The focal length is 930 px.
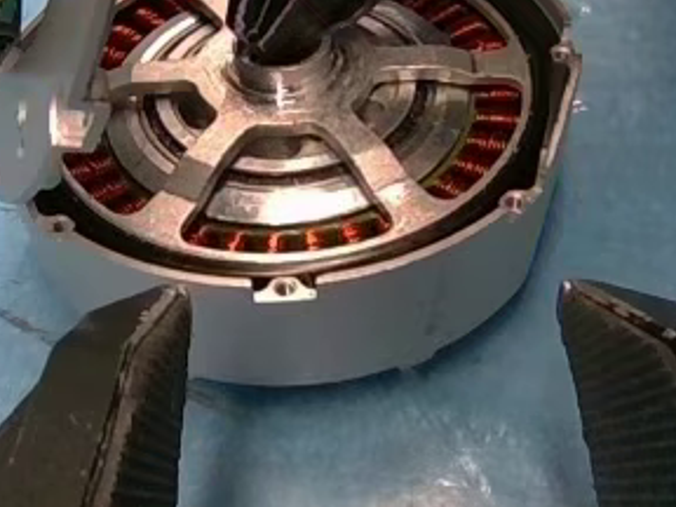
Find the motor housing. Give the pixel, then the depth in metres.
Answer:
(327, 259), 0.125 metres

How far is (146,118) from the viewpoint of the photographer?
143mm

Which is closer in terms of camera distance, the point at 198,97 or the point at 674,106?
the point at 198,97

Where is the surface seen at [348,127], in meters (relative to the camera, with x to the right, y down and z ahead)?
(0.001, -0.019, 0.138)

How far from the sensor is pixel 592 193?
0.556 ft

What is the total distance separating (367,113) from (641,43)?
0.083 meters

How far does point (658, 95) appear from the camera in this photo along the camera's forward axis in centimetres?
18.6

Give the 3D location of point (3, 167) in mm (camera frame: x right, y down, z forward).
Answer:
(-46, -12, 125)

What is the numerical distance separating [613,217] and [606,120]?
0.026 metres

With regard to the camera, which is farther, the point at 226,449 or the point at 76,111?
the point at 226,449

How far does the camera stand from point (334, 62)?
5.73 inches

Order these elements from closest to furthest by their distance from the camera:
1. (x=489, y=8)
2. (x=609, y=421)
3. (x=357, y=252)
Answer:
(x=609, y=421)
(x=357, y=252)
(x=489, y=8)

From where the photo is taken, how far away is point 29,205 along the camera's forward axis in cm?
12.9

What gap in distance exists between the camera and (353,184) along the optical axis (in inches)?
5.31

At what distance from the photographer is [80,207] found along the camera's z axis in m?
0.131

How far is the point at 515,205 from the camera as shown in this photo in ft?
0.427

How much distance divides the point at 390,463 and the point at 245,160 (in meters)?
0.049

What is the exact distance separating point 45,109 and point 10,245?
0.198ft
